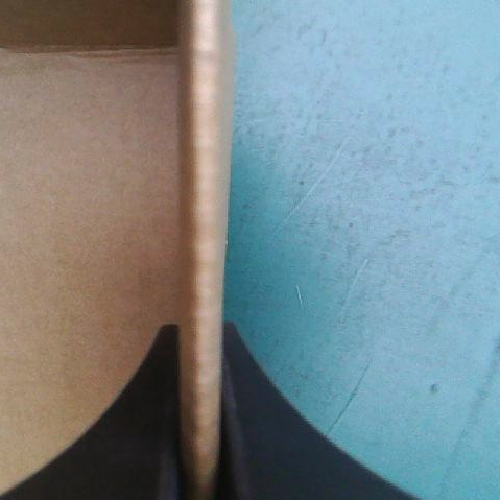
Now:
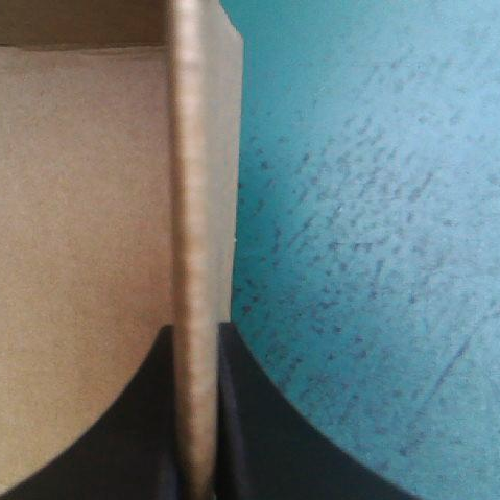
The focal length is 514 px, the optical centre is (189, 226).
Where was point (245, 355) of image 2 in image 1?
on the gripper
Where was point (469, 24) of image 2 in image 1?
out of view
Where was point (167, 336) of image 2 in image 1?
on the gripper
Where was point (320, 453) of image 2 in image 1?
on the gripper
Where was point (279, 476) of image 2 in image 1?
on the gripper
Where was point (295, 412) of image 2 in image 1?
on the gripper
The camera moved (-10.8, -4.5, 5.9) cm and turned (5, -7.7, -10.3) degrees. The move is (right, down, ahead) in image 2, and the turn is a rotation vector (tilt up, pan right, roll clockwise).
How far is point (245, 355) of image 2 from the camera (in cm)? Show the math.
Match in image 1: it moves with the camera, so can't triangulate
Depth by eye ≈ 10.1 cm
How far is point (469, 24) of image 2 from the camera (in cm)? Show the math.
Match in image 1: out of view, so can't triangulate
Depth by eye ≈ 22.8 cm
